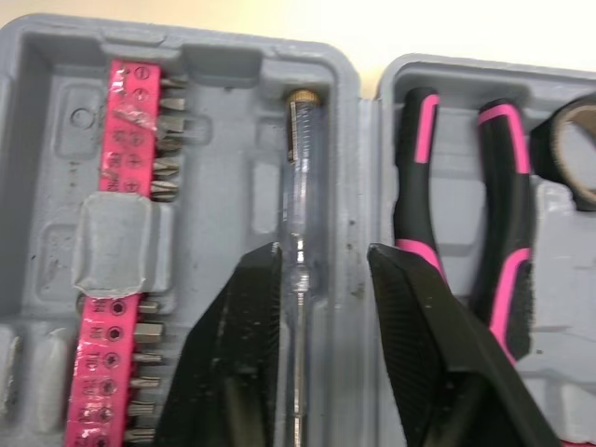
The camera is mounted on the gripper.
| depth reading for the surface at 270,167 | 0.129 m. |
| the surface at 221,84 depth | 0.134 m. |
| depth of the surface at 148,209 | 0.115 m. |
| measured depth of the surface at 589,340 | 0.137 m. |
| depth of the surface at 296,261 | 0.124 m. |
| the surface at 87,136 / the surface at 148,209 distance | 0.042 m. |
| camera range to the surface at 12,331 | 0.110 m. |
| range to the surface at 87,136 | 0.129 m. |
